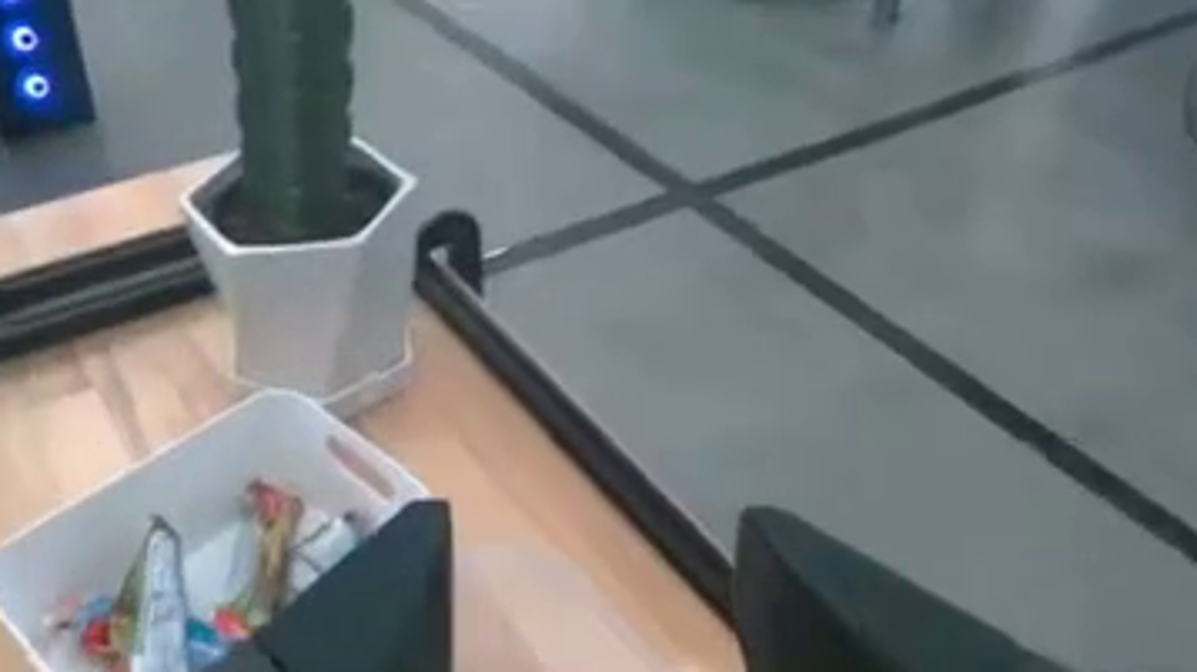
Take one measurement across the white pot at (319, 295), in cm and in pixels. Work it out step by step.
Physical span ≈ 11.9 cm
Edges: (218, 292), (411, 271)
Span in the image = sqrt((411 - 218)^2 + (292 - 271)^2) = 194 px
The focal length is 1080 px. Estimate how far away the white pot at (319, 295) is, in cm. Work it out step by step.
Depth = focal length * physical span / span in the image = 1080 * 11.9 / 194 = 66.2 cm
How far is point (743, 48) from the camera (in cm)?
329.3
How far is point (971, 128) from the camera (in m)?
2.906
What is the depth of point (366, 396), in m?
0.716
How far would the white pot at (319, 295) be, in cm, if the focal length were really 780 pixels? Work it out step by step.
Depth = focal length * physical span / span in the image = 780 * 11.9 / 194 = 47.8 cm
